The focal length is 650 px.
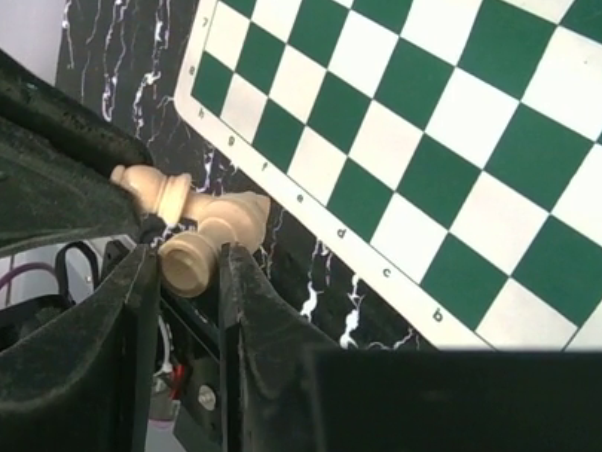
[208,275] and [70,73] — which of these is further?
[70,73]

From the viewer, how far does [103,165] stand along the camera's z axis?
163 mm

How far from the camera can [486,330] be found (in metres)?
0.336

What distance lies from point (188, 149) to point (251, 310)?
0.399m

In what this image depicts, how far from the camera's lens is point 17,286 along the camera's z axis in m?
0.763

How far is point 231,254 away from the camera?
0.132m

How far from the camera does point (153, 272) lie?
0.409 ft

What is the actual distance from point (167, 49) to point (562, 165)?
30.6cm

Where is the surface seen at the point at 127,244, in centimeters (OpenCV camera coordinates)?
(-15.9, 1.7, 57.6)

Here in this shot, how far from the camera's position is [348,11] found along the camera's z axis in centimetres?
36.0

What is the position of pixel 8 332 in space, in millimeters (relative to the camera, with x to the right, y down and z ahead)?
(-205, 75, 434)

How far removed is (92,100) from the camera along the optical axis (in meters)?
0.576

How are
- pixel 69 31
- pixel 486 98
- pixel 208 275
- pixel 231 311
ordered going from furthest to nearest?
1. pixel 69 31
2. pixel 486 98
3. pixel 208 275
4. pixel 231 311

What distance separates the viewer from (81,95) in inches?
23.25

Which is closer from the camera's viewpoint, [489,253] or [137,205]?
[137,205]

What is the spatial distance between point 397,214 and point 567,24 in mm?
127

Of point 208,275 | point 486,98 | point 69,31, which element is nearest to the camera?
point 208,275

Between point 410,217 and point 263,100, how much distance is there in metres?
0.129

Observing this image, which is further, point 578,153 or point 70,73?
point 70,73

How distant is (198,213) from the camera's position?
166mm

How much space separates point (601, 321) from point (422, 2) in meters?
0.170

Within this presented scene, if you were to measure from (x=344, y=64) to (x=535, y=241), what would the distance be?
0.141m

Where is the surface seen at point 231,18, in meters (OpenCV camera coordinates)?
(-0.048, -0.141, 0.426)
